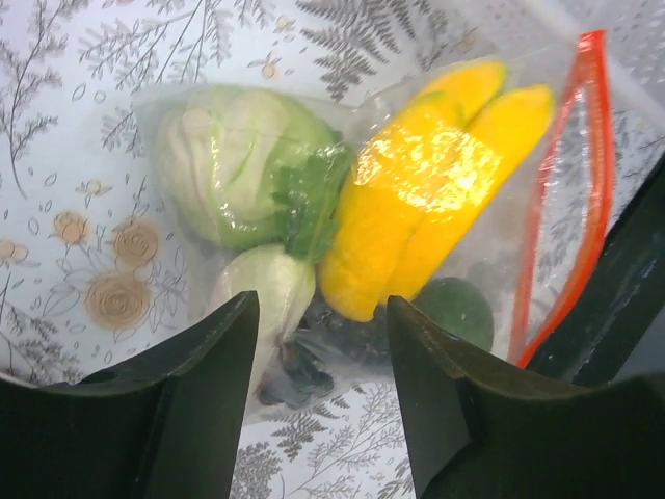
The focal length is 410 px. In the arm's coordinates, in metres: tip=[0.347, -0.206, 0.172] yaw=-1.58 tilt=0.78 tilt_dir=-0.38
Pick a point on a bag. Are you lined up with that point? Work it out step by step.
Bag: at (444, 194)
Spot straight below the gripper: (280, 269)
Error right in the picture ≈ 0.075 m
Error up in the picture ≈ 0.038 m
Picture right, in the arm's axes = (cos(yaw), sin(yaw)) = (cos(-1.58), sin(-1.58)) = (-0.009, -1.000)
Picture up, in the arm's axes = (-sin(yaw), cos(yaw)) = (1.000, -0.009)
Move = error right × picture right + error up × picture up = 0.075 × (-0.009, -1.000) + 0.038 × (1.000, -0.009) = (0.037, -0.075) m
New position = tip + move = (0.347, -0.206) + (0.037, -0.075) = (0.384, -0.281) m
Distance to move = √(0.037² + (-0.075)²) = 0.084 m
Lined up (within 0.02 m)? 0.084 ≥ 0.02, so no
